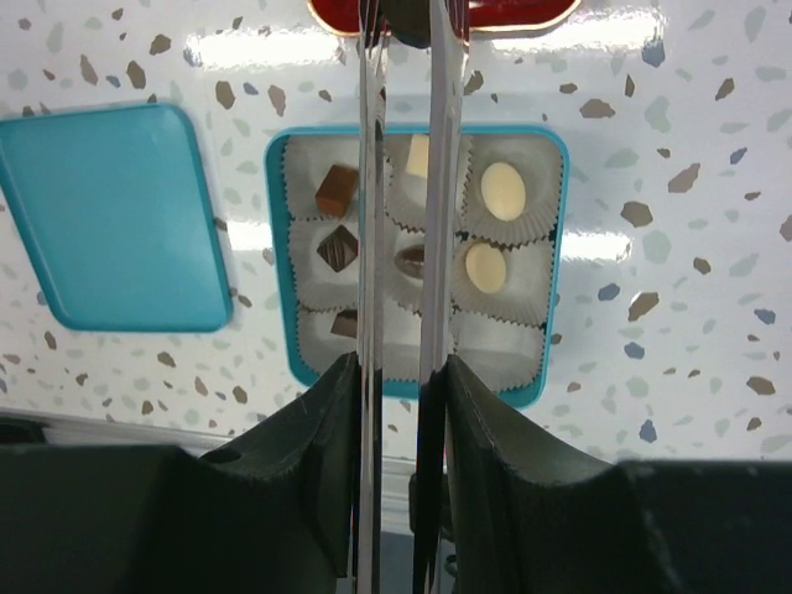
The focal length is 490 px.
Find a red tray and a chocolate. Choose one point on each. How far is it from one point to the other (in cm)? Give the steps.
Red tray: at (507, 21), depth ~ 28.6 cm
Chocolate: at (337, 248), depth ~ 36.0 cm
Gap in the image plane ~ 16.8 cm
Depth gap = 36.0 - 28.6 = 7.4 cm
Straight-line distance = sqrt(gap in the image plane**2 + depth gap**2) = sqrt(16.8**2 + 7.4**2) = 18.4 cm
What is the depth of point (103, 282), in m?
0.43
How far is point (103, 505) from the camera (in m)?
0.03
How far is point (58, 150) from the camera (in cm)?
38.9
